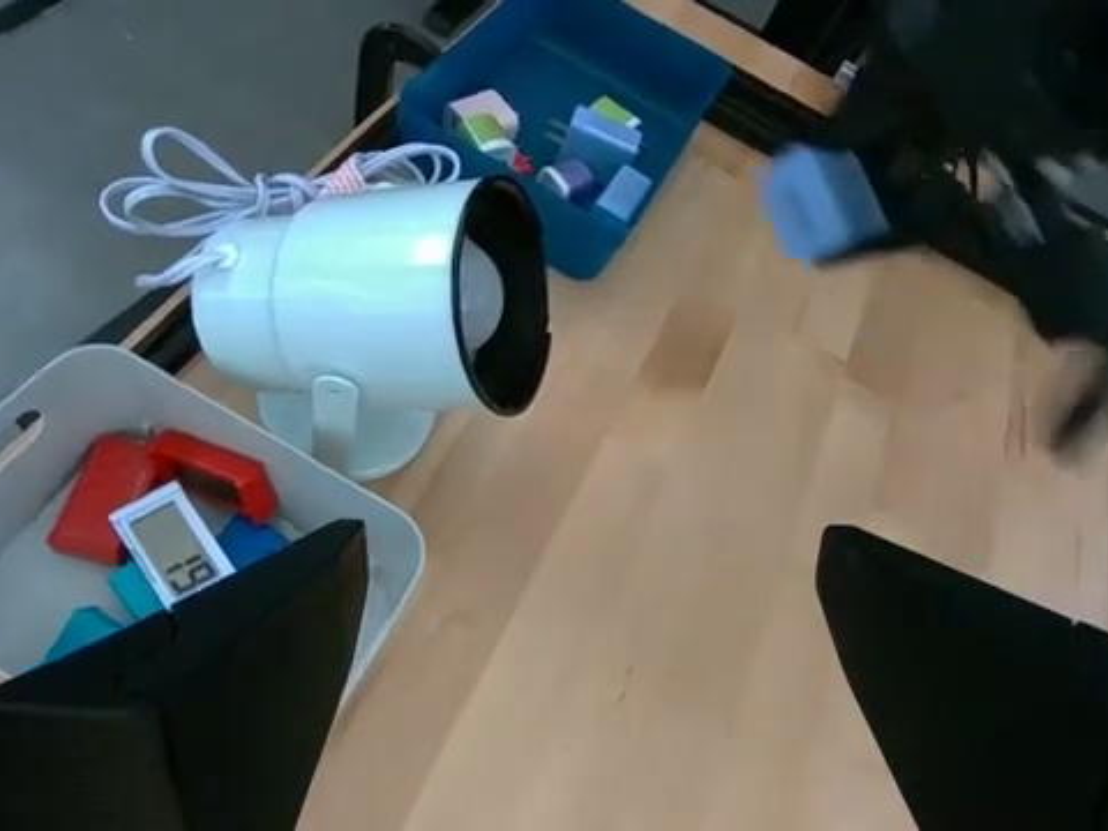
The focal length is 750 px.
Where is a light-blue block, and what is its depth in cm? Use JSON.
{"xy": [815, 185], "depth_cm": 35.3}
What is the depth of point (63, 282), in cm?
139.6
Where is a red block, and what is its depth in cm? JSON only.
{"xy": [116, 481], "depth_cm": 37.7}
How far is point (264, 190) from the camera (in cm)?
45.2
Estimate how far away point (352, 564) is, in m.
0.098
